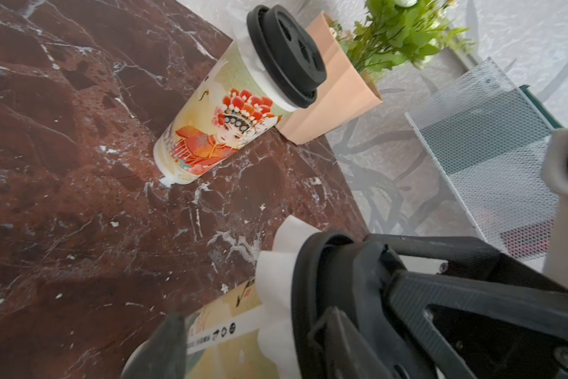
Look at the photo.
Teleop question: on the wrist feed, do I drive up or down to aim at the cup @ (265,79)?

up

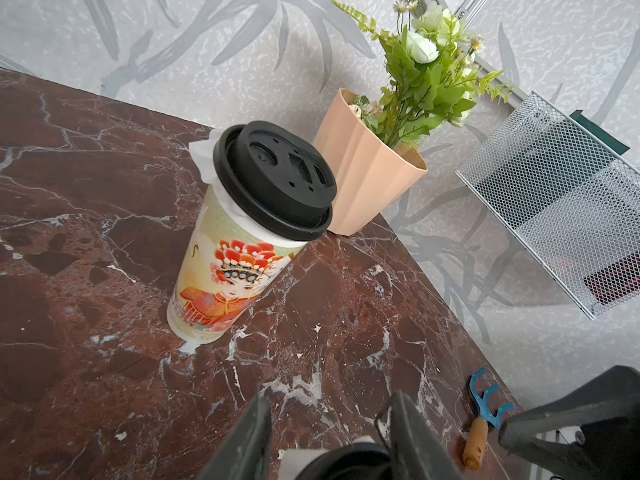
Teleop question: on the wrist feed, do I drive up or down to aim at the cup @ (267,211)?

up

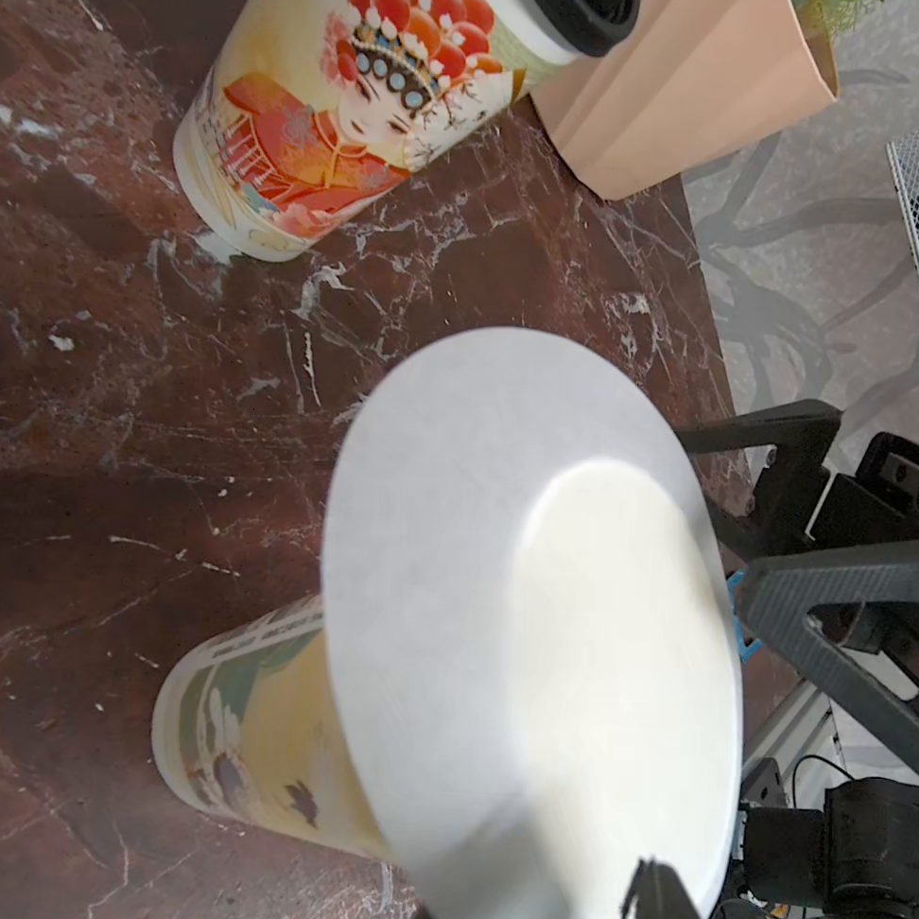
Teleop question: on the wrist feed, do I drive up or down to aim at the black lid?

up

